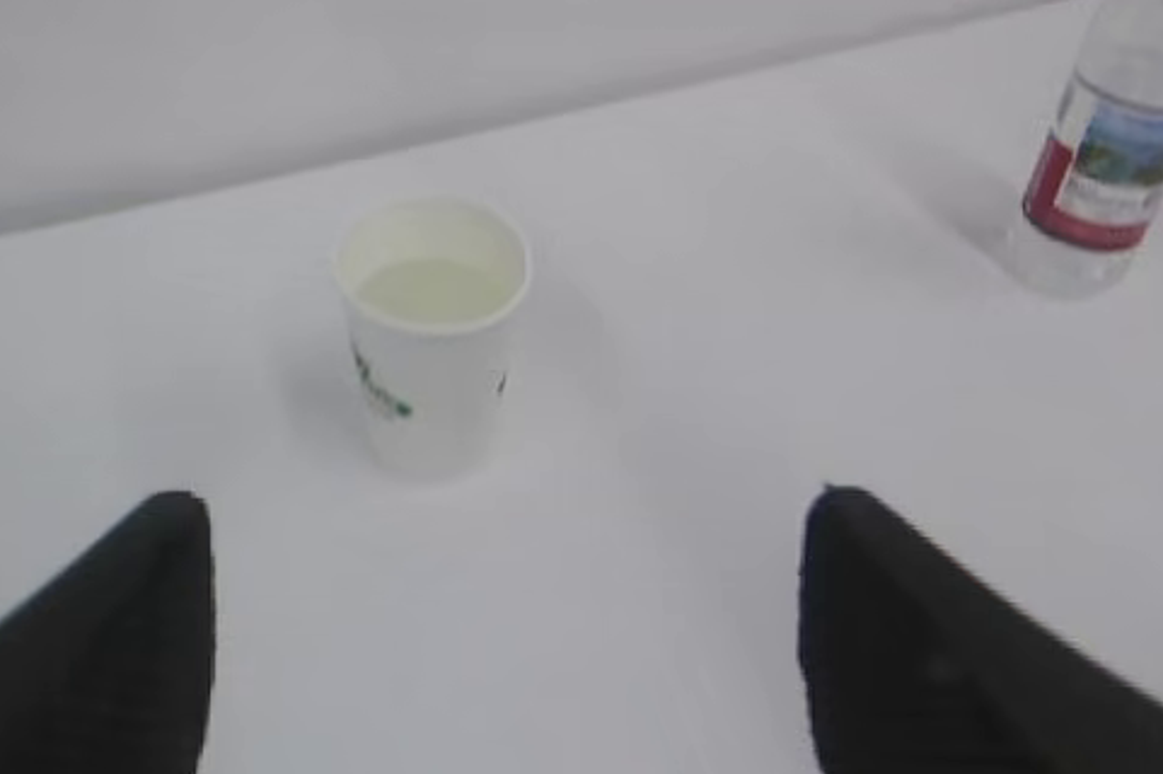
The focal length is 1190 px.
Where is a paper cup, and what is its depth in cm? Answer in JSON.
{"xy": [431, 332], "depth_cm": 45.0}
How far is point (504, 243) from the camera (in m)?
0.511
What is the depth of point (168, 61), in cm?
65.6
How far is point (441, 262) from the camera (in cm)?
53.1
